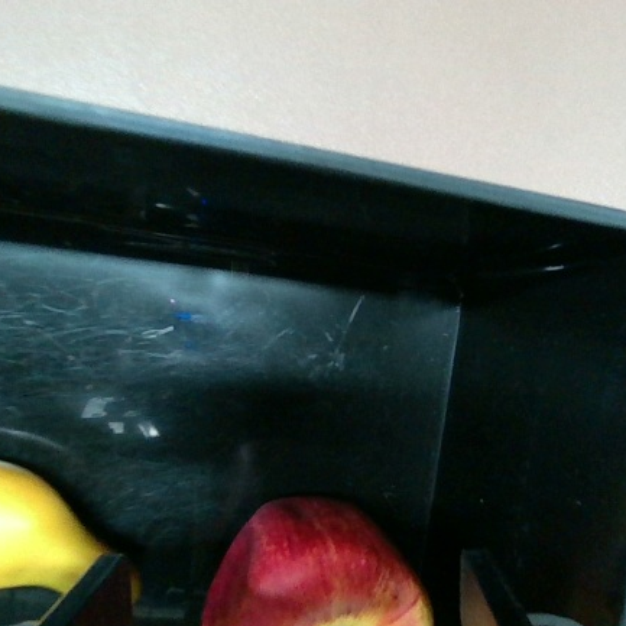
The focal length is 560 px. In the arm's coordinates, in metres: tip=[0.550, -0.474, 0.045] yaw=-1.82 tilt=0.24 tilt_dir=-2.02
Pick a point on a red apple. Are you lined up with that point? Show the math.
Red apple: at (318, 607)
Going straight down, the gripper lands at: (298, 565)
Error right in the picture ≈ 0.003 m
Error up in the picture ≈ -0.007 m
Picture right, in the arm's axes = (cos(yaw), sin(yaw)) = (cos(-1.82), sin(-1.82)) = (-0.247, -0.969)
Picture up, in the arm's axes = (-sin(yaw), cos(yaw)) = (0.969, -0.247)
Move = error right * picture right + error up * picture up = 0.003 * (-0.247, -0.969) + (-0.007) * (0.969, -0.247) = (-0.008, -0.001) m
Target = tip + move = (0.550, -0.474) + (-0.008, -0.001) = (0.542, -0.475) m
Length of the move = sqrt((-0.008)^2 + (-0.001)^2) = 0.008 m
Lined up (within 0.02 m)? 0.008 < 0.02, so yes
